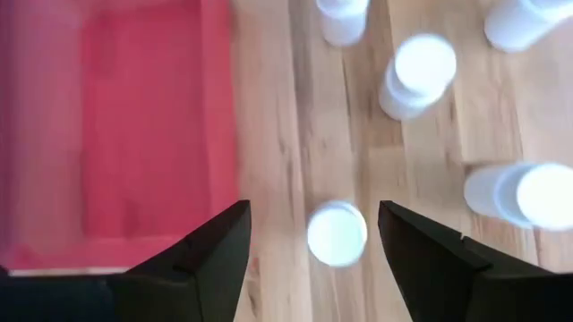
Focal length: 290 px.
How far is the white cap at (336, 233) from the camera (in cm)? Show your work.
Physical span ≈ 3.6 cm
Endpoints: (308, 233), (366, 233)
Apparent span = 366 - 308 = 58 px
Distance from the camera = focal length × physical span / apparent span = 290 × 3.6 / 58 = 18.0 cm
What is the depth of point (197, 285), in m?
0.060
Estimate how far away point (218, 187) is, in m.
0.218
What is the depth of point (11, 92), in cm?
24.7
